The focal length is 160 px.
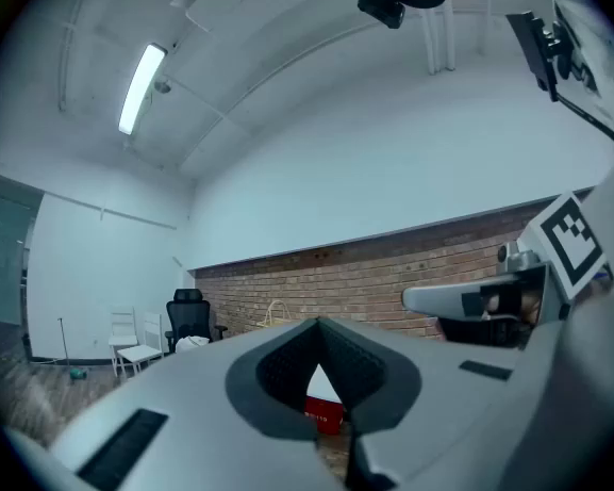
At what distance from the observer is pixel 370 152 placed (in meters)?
1.001

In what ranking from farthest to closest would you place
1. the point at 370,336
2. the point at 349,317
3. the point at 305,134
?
the point at 305,134, the point at 349,317, the point at 370,336

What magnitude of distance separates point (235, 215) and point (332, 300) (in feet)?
4.471

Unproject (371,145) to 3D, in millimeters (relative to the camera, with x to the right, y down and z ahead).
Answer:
(470, -734, 1003)

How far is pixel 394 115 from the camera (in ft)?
3.055

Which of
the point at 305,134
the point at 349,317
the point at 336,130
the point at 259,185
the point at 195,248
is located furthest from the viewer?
the point at 195,248

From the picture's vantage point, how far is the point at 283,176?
4.637 feet

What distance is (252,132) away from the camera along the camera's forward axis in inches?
72.56

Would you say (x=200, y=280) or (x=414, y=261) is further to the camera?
(x=200, y=280)

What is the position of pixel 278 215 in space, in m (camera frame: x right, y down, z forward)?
(-0.249, -0.256, 1.364)

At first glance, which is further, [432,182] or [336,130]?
[336,130]

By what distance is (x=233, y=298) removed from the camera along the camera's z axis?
175.1 cm

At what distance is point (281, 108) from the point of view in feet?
5.168

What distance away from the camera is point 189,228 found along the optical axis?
8.110ft

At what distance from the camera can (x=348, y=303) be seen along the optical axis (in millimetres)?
1079

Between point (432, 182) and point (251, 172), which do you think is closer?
point (432, 182)

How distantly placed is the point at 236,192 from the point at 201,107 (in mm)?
1250

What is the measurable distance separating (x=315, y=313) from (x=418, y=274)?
789 millimetres

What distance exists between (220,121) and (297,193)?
1.601 meters

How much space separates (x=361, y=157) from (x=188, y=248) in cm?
278.5

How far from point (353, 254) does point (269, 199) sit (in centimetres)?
90.8

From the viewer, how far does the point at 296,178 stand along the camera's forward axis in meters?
1.328

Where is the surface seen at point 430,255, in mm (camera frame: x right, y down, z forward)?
(766, 66, 847)
